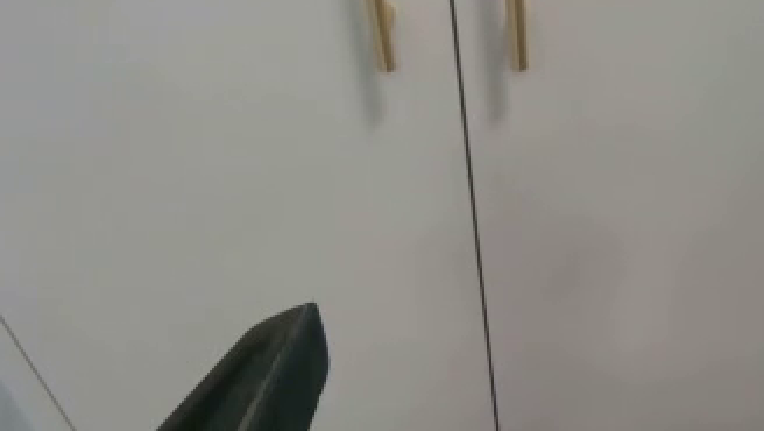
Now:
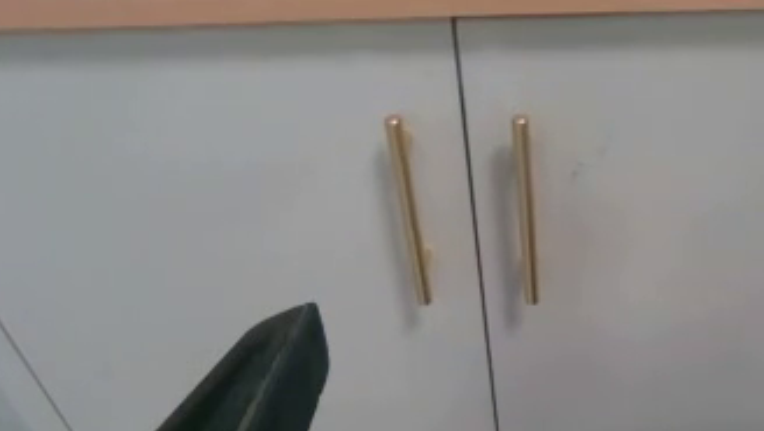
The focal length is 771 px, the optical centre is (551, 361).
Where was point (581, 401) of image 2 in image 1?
[579, 231]
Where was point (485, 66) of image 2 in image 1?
out of view
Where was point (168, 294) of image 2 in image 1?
[75, 68]
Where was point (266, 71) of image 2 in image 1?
out of view
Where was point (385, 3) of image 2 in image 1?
out of view
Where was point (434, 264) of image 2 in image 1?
[399, 23]
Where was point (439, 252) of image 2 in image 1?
[404, 5]
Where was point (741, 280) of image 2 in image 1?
out of view
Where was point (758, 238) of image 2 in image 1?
out of view
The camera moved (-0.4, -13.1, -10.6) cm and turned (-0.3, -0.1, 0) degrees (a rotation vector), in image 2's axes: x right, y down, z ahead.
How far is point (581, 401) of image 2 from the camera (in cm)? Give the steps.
Match in image 1: (579, 231)
Lens distortion: small
With the camera's turn undone = (579, 231) rotated by (0.3, 0.1, 0) degrees = (580, 227)
Disparity in y = 227 - 401 = -174 px
Pixels from centre = 227 - 361 = -134 px
Depth = (focal length * move down - pixels from centre * move ahead) / disparity = (771 * (-13.1) - (-134) * (-10.6)) / (-174) = (-10100.1 - 1420.4) / (-174) = -11520.5 / (-174) = 66.2 cm
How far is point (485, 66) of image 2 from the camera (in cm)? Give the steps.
Match in image 1: out of view, so can't triangulate
Depth: about 45.5 cm
